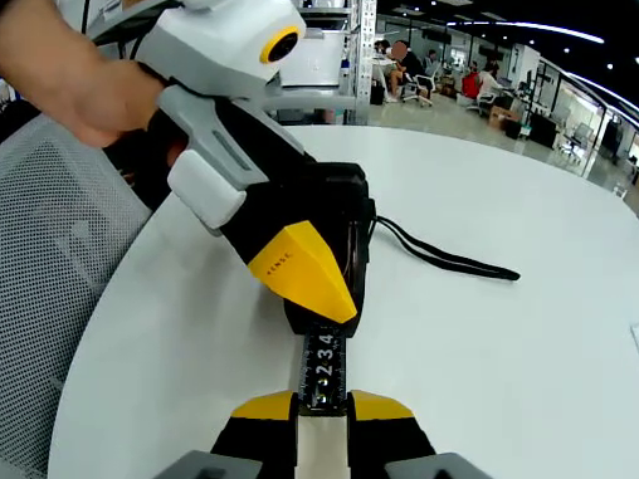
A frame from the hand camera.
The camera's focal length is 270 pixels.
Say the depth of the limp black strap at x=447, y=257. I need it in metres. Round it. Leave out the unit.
0.21
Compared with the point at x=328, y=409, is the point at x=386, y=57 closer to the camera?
nope
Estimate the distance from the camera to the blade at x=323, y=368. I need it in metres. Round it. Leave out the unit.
0.12
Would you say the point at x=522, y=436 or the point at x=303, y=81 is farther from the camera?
point at x=303, y=81
